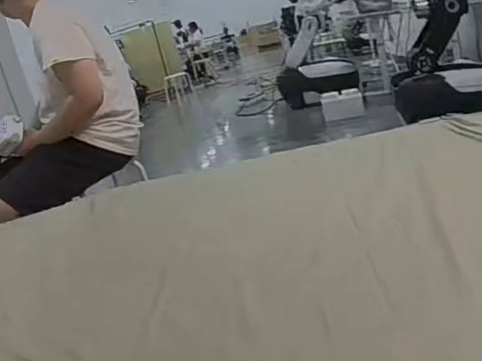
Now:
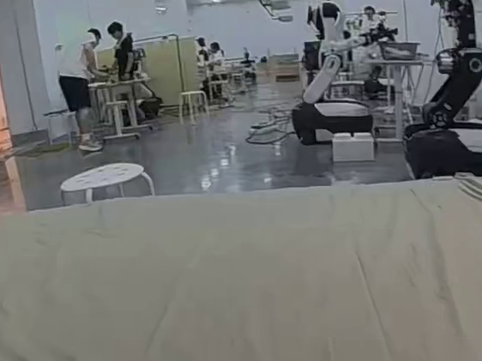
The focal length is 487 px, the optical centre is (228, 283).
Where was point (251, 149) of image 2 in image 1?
[243, 122]
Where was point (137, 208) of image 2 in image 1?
[127, 196]
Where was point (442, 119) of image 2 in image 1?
[426, 64]
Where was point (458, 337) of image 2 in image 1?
[456, 276]
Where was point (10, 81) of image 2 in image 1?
out of view
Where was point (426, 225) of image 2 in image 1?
[415, 169]
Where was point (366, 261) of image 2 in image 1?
[357, 214]
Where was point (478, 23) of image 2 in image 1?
out of view
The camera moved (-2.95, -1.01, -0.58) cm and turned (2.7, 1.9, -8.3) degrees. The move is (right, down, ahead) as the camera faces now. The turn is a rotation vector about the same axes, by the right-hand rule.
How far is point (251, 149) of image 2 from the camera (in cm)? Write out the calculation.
In image 1: (243, 122)
Lens distortion: too large to triangulate
Depth: about 445.4 cm
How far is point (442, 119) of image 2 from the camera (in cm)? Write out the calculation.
In image 1: (426, 64)
Lens distortion: too large to triangulate
Depth: about 254.8 cm
